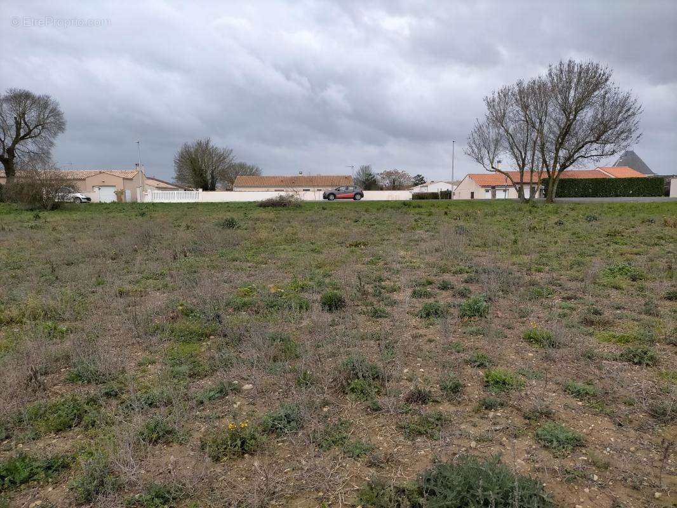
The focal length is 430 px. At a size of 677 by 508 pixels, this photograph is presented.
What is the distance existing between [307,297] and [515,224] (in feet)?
39.3

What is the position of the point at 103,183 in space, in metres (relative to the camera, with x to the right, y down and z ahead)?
(-27.26, -8.13, 49.41)

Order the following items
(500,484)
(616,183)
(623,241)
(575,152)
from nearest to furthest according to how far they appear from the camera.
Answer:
(500,484) < (623,241) < (575,152) < (616,183)

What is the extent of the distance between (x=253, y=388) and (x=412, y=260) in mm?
6356

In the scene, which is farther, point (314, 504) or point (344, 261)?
point (344, 261)

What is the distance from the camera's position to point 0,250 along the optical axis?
38.8 feet

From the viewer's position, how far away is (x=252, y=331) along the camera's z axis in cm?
502

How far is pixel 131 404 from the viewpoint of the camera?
371 centimetres

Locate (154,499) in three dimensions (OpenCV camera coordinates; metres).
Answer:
(-1.16, 1.55, 2.70)

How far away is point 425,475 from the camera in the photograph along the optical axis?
266 centimetres

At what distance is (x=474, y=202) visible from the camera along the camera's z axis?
30.2m

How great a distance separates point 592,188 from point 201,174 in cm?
4691

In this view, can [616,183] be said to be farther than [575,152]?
Yes

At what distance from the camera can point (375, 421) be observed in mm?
3486

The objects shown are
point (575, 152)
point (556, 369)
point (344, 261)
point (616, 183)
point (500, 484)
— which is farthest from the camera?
point (616, 183)

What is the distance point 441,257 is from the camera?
9.91 metres

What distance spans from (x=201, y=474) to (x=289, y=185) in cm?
6265

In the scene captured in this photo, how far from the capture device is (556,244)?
37.8ft

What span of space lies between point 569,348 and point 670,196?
168ft

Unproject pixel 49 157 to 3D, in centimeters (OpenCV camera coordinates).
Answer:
(-2709, -907, 3994)

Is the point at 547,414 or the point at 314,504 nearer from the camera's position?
the point at 314,504

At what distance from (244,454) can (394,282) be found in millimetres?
5038

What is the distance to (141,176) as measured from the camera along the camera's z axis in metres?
52.5
